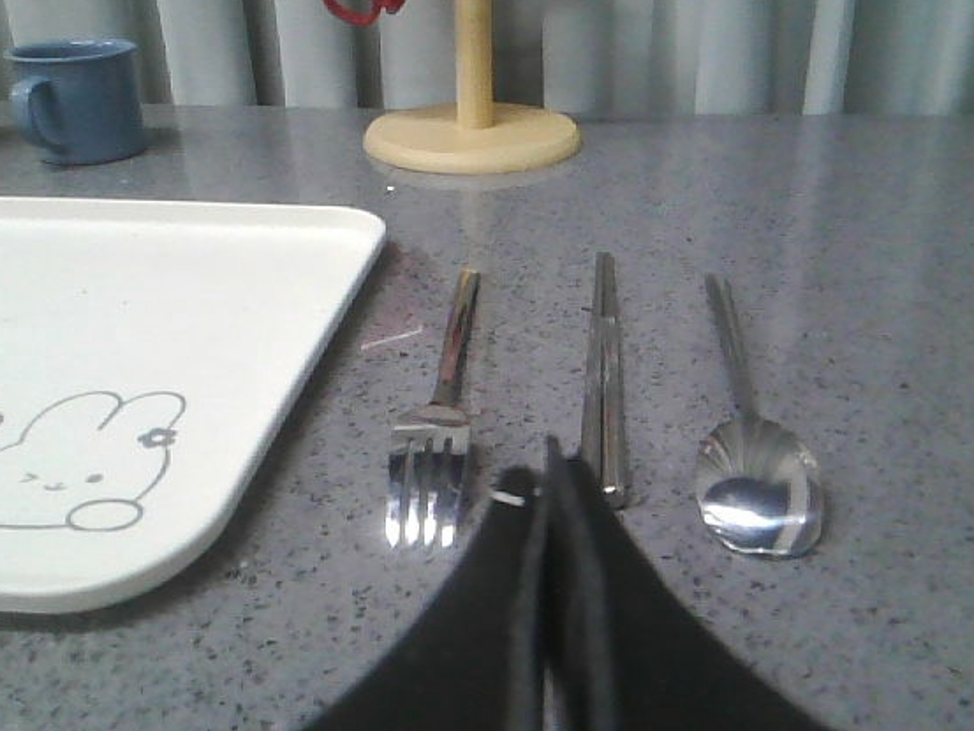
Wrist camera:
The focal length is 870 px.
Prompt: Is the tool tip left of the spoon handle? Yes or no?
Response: yes

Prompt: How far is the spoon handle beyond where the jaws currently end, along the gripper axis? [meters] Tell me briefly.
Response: 0.255 m from the fingertips.

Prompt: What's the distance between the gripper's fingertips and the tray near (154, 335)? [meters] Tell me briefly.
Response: About 0.274 m.

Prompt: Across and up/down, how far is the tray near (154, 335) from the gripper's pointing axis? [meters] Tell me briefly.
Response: Shift 0.154 m to the left and 0.065 m down.

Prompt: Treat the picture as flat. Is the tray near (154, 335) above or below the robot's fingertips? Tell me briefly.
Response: The tray near (154, 335) appears above the robot's fingertips in the picture.

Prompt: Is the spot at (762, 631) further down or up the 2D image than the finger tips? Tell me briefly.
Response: In the 2D image, the spot at (762, 631) appears further down.

